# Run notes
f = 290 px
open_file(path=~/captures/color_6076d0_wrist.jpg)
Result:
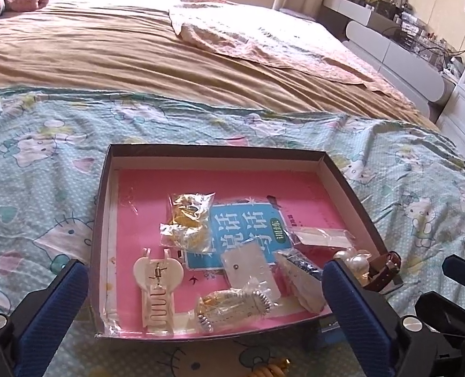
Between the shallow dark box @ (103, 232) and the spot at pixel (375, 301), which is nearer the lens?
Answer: Going with the spot at pixel (375, 301).
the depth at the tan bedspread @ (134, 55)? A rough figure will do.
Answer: Roughly 614 mm from the viewpoint.
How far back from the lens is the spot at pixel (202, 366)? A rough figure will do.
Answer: 205 mm, roughly.
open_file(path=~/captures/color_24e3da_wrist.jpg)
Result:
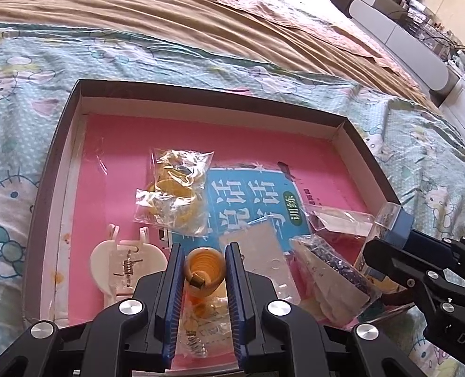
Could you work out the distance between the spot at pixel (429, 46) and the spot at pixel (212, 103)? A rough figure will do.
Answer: The distance is about 2068 mm.
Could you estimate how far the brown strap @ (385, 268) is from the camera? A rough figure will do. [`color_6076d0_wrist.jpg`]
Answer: Depth: 241 mm.
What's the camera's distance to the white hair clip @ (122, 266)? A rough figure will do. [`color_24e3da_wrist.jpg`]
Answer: That's 135 mm.
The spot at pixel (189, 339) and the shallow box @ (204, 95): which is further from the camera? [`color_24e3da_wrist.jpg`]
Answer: The shallow box @ (204, 95) is the farther one.
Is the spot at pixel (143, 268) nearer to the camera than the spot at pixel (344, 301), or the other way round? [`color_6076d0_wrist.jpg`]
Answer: The spot at pixel (344, 301) is nearer.
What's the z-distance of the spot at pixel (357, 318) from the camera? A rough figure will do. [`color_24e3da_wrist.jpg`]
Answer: The camera is 201 mm from the spot at pixel (357, 318).
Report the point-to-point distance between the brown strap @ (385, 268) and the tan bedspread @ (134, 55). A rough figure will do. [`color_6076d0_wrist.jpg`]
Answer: Estimated: 664 mm.
